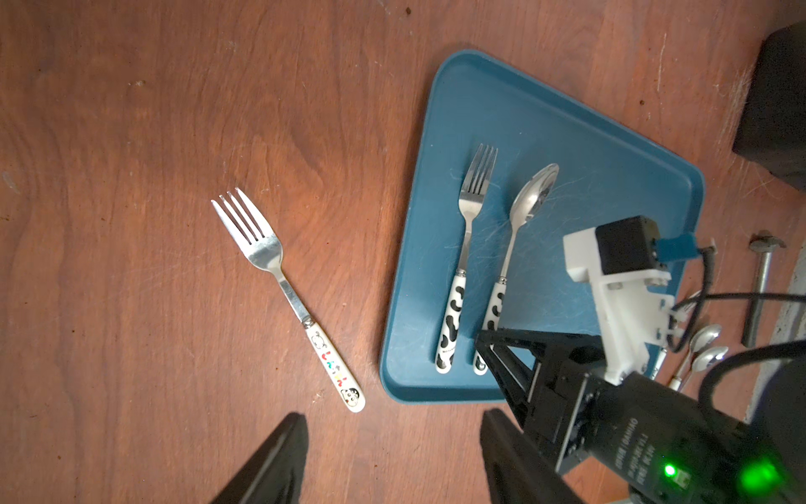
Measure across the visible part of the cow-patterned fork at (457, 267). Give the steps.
Physical size ~ 18.1 cm
Edges: (436, 369), (484, 145)
Size in pixels = sqrt((484 - 436)**2 + (369 - 145)**2) = 229 px
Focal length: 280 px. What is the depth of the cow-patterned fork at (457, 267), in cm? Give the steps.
Depth = focal length * physical size / size in pixels = 280 * 18.1 / 229 = 22.1 cm
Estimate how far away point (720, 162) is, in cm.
36.1
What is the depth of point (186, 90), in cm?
16.4
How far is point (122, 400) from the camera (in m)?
0.178
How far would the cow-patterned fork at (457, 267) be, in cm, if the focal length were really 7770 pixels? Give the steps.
Depth = focal length * physical size / size in pixels = 7770 * 18.1 / 229 = 614.1 cm
